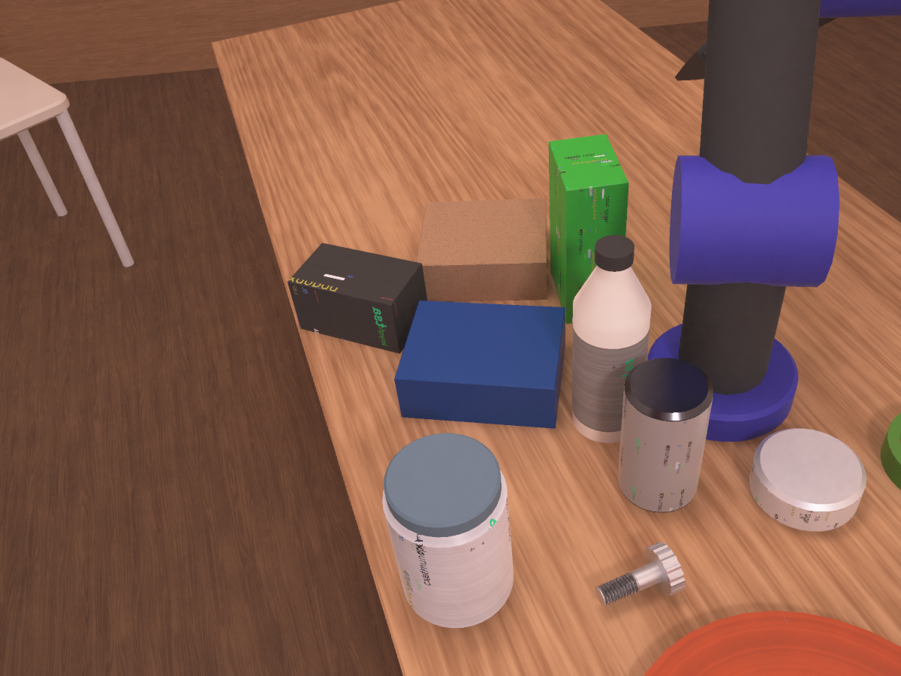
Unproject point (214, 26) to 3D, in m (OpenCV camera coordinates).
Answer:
(-0.823, -1.085, 2.910)

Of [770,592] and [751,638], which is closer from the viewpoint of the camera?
[751,638]

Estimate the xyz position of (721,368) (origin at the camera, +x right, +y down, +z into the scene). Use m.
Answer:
(0.233, 0.026, 0.717)

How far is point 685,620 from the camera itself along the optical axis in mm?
622

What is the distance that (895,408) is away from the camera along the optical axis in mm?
752

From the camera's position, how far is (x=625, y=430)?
656 mm

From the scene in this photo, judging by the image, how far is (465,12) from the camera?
151.3 cm

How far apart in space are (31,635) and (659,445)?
1.220 metres

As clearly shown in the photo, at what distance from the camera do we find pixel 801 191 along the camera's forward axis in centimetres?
60.5

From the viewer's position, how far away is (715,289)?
0.667 meters

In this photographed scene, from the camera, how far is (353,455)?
30.33 inches

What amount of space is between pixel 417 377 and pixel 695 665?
1.085 ft

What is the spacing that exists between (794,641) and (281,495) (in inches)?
44.25

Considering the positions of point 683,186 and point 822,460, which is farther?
point 822,460

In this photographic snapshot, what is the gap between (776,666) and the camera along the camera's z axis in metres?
0.582

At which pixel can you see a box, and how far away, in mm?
[358, 296], 834 mm

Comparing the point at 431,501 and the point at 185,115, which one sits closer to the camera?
the point at 431,501

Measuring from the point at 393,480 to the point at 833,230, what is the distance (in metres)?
0.361
